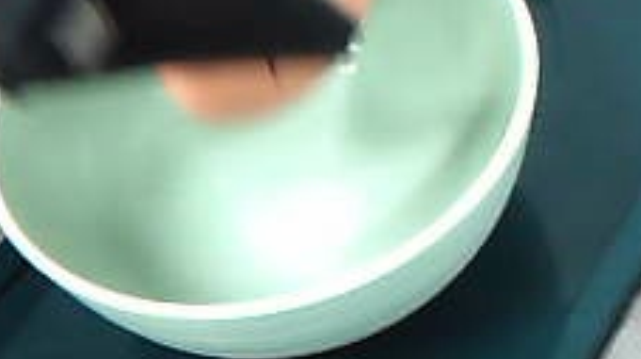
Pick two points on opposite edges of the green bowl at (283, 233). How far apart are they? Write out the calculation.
True span ≈ 12.4 cm
Opposite edges: (56, 283), (530, 25)
Span in pixels = √((530 - 56)² + (283 - 25)²) = 540 px
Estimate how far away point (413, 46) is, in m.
0.344
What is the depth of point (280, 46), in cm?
26.5
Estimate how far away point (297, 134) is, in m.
0.357
